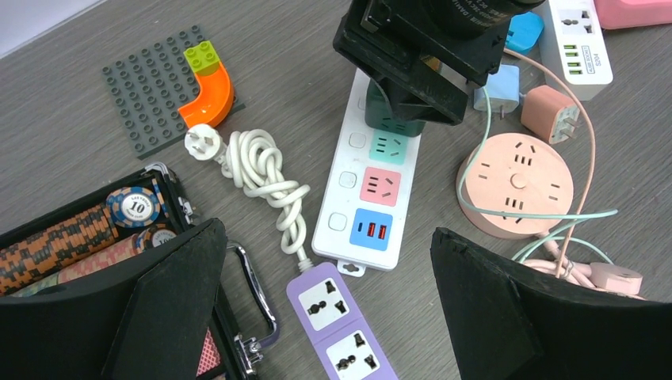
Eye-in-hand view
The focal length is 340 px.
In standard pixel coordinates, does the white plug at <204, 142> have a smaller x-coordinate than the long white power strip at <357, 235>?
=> Yes
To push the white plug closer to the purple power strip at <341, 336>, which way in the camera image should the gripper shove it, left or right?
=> Right
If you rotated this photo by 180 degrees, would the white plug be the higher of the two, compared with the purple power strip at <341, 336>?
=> No
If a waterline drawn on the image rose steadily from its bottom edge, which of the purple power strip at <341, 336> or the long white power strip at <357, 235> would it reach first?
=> The purple power strip
